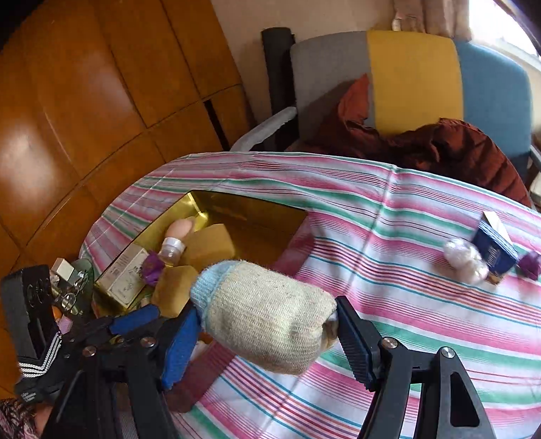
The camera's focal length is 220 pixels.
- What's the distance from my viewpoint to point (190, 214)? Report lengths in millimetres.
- 420 millimetres.
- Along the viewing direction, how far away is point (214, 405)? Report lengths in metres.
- 0.150 metres.
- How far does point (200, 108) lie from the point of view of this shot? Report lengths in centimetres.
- 106.5 centimetres.
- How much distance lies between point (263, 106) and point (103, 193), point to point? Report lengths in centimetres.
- 110.1 centimetres.
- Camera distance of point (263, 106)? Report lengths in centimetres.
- 132.2 centimetres.
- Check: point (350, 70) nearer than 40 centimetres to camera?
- No.
